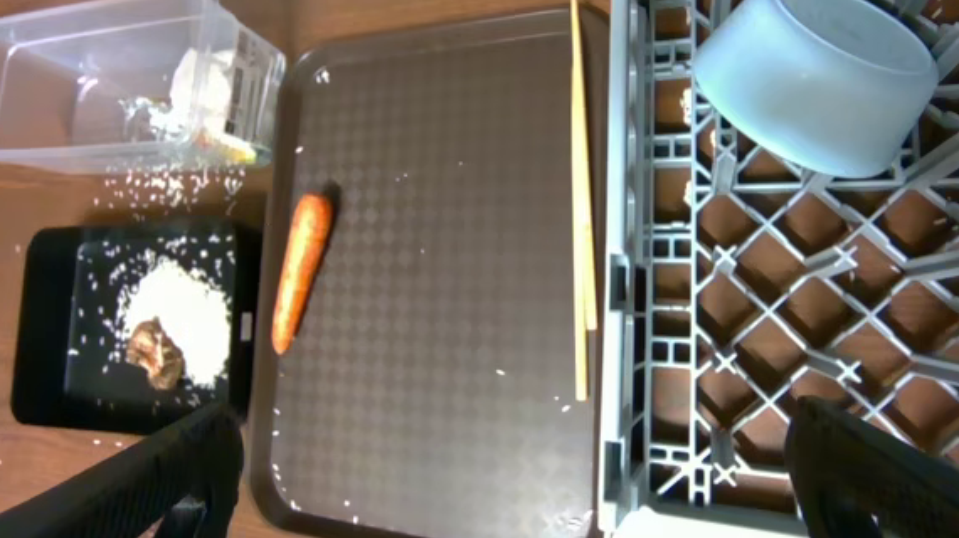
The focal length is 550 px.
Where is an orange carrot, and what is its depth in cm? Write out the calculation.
Position in the image: (310, 224)
Edge pixels: (275, 349), (319, 195)
Span in the image = sqrt((319 - 275)^2 + (349 - 195)^2) = 160 px
True span ≈ 13.4 cm
Distance from the camera = focal length * true span / span in the image = 550 * 13.4 / 160 = 46.1 cm
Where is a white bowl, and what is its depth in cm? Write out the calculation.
Position in the image: (815, 71)
Edge pixels: (725, 20), (909, 130)
Span in the image = sqrt((909 - 725)^2 + (130 - 20)^2) = 214 px
True span ≈ 10.3 cm
Distance from the camera = focal length * true span / span in the image = 550 * 10.3 / 214 = 26.5 cm
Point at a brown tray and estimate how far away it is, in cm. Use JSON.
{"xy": [423, 444], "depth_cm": 41.1}
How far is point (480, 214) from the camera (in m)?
0.42
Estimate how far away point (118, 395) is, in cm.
52.2
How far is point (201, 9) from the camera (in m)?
0.43
